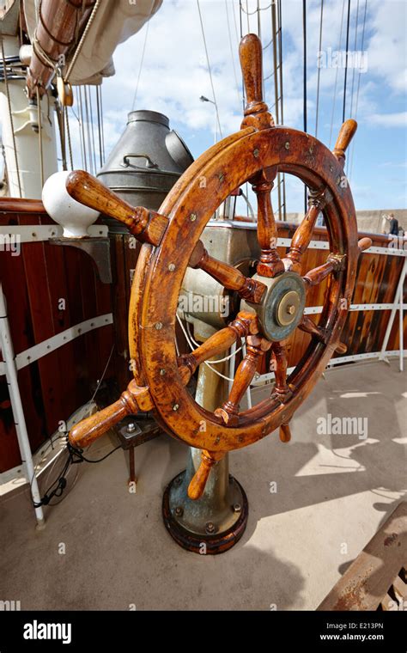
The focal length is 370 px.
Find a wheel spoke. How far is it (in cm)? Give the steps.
Pixel: (267, 225)
Endpoints: (263, 170), (270, 276)
Size in pixels = sqrt((270 - 263)**2 + (276 - 170)**2) = 106 px
True size ~ 29.5 cm
Depth = focal length * true size / size in pixels = 370 * 29.5 / 106 = 103.0 cm
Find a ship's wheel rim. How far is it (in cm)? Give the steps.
Pixel: (180, 251)
Endpoints: (180, 439), (283, 127)
Size in pixels = sqrt((283 - 180)**2 + (439 - 127)**2) = 329 px
True size ~ 80.4 cm
Depth = focal length * true size / size in pixels = 370 * 80.4 / 329 = 90.4 cm
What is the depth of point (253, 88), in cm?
91.1
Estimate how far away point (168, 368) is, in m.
0.882
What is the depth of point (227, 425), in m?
1.060
